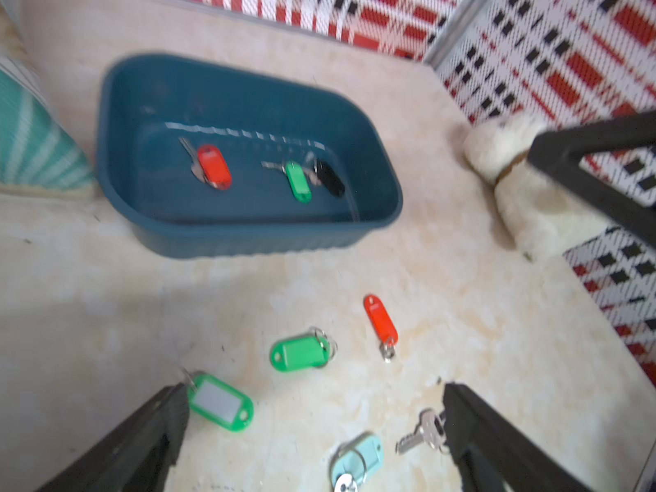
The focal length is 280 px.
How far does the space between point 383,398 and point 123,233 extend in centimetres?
25.1

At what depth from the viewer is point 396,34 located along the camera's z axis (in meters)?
0.61

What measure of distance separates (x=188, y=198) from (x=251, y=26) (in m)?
0.33

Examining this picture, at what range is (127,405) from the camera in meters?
0.17

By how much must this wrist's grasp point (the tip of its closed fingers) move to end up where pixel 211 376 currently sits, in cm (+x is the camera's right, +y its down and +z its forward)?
(-7.8, 3.7, 9.6)

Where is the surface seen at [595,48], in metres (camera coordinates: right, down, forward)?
(0.447, -0.309, 0.484)

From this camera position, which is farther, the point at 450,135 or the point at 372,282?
the point at 450,135

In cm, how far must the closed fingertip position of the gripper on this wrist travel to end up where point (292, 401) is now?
13.3

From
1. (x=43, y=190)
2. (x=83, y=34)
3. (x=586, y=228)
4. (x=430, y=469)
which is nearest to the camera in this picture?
(x=43, y=190)

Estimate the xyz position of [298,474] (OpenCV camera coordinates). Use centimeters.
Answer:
(-2.1, 14.9, 19.3)

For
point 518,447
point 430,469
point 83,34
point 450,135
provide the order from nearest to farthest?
point 518,447 < point 430,469 < point 83,34 < point 450,135

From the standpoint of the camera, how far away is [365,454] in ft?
0.71

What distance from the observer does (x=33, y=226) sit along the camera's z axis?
0.606ft

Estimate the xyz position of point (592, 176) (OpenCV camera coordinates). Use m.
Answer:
(0.114, -0.028, 0.126)

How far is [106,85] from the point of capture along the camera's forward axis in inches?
7.26

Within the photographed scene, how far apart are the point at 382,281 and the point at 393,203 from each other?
0.264ft

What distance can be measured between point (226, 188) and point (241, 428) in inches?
7.52

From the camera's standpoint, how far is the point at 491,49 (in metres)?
0.61

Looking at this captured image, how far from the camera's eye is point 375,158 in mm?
304

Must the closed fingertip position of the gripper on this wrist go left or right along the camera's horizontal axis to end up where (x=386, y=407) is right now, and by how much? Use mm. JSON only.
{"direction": "right", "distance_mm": 54}

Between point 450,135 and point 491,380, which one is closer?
point 491,380

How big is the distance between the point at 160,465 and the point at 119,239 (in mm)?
179

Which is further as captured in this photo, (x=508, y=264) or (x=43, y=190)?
(x=508, y=264)

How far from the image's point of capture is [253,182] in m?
0.28

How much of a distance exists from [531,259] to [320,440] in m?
0.42

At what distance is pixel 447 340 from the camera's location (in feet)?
1.01

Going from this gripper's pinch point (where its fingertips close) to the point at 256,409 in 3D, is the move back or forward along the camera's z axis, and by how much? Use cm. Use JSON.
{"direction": "forward", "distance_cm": 10.3}
